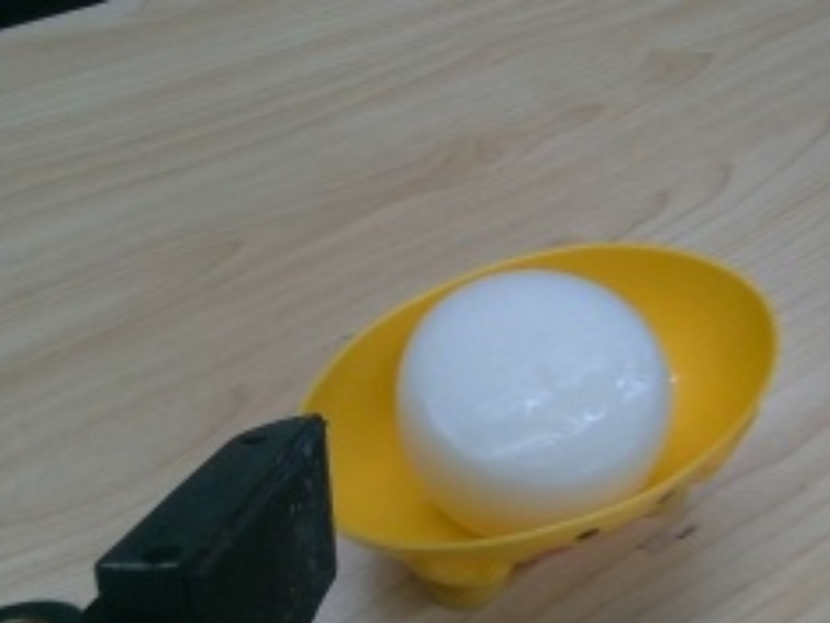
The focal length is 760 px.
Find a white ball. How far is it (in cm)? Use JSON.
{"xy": [530, 386], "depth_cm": 16.7}
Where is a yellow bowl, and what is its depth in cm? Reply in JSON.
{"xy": [705, 309], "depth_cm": 20.8}
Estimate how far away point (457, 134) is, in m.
0.314
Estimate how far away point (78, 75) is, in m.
0.322
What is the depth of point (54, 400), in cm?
23.6
